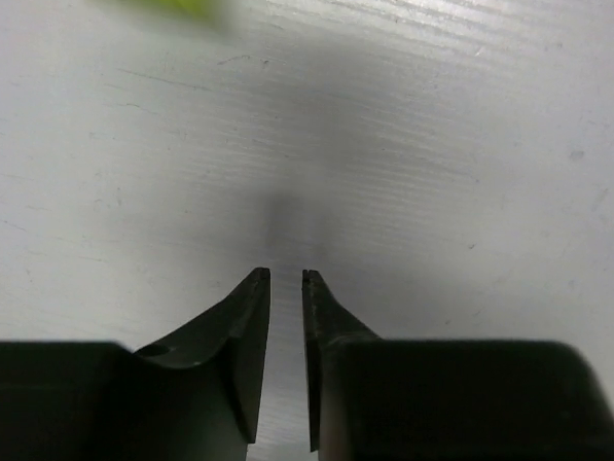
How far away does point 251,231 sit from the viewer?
0.493 ft

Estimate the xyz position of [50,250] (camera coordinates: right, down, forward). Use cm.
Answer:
(-10.4, 0.8, 16.0)

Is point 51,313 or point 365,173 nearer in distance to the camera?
point 365,173

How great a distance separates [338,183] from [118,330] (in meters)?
0.117

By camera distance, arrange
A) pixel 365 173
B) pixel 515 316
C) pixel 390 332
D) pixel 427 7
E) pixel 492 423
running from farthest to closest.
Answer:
pixel 515 316 → pixel 365 173 → pixel 427 7 → pixel 390 332 → pixel 492 423

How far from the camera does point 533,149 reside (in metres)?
0.131

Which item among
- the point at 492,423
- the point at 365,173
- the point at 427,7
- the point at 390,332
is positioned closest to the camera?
the point at 492,423

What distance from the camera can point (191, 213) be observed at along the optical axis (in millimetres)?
149

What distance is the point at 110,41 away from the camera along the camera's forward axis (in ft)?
0.412

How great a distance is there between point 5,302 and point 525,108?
21.8 cm

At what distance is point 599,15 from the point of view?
11.4 cm

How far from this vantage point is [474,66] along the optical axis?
0.122m

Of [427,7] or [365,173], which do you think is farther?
[365,173]

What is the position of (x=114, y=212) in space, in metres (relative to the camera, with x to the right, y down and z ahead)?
(-0.073, -0.007, 0.151)

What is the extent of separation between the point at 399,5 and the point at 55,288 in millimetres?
169

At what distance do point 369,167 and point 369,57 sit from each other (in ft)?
0.113

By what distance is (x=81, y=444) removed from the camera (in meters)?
0.036

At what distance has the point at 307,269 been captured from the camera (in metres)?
0.156

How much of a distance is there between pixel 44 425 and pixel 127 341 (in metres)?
0.161

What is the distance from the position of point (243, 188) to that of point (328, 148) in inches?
1.31

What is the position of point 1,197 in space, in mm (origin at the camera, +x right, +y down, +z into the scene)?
(-117, -13, 151)

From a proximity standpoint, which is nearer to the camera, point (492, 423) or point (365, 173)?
point (492, 423)

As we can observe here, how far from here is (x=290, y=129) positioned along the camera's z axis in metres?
0.134
